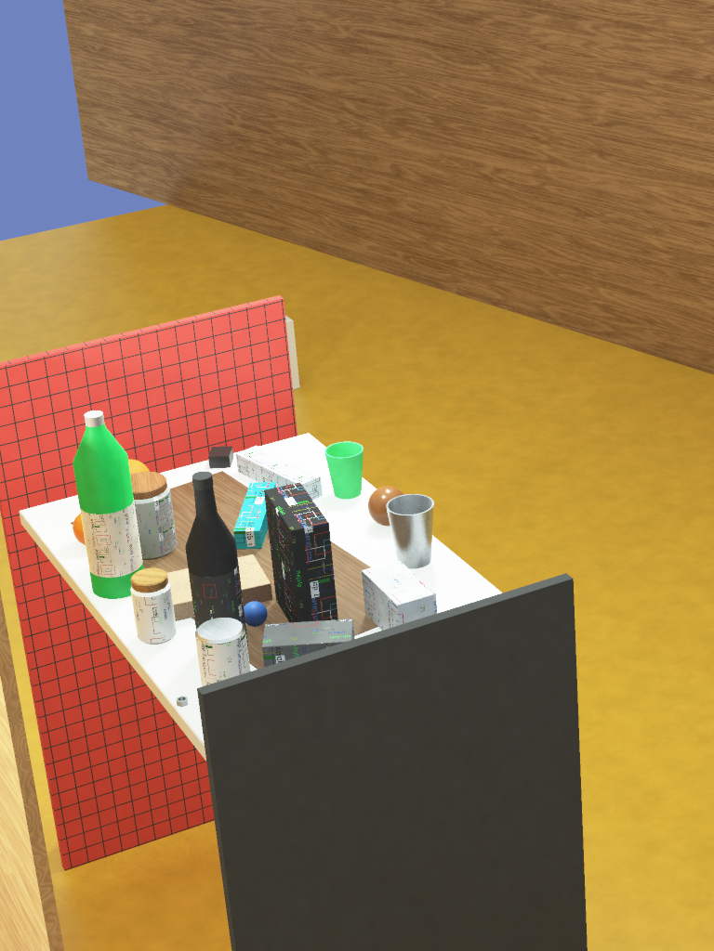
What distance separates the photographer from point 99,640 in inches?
153.77

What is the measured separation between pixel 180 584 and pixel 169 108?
478.0 cm

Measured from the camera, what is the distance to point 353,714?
2917 millimetres

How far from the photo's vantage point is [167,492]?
3.393 metres

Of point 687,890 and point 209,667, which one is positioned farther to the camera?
point 687,890

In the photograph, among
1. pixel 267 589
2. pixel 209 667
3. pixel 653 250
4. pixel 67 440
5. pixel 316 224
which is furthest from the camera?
pixel 316 224

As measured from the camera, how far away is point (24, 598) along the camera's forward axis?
3801mm

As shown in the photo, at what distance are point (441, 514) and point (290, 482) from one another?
182.3cm

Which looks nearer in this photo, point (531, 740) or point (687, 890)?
point (531, 740)

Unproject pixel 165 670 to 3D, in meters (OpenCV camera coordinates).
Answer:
(-0.291, 0.297, 3.086)

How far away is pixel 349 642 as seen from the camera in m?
2.888

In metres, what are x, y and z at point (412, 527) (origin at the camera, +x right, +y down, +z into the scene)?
(0.089, 0.083, 3.272)

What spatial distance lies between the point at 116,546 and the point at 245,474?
0.475 meters

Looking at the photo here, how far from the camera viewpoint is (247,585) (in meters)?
3.242

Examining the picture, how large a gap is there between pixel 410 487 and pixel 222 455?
6.064ft

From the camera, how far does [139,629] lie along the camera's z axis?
124.04 inches

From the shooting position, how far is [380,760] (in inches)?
116.90
